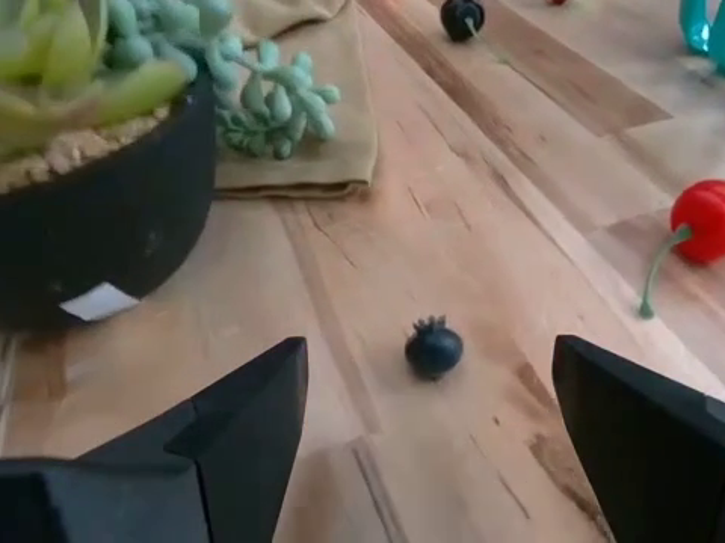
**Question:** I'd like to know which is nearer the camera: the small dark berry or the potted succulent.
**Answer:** potted succulent

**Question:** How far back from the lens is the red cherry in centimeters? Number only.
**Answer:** 14.8

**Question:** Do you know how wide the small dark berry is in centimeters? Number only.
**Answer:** 1.5

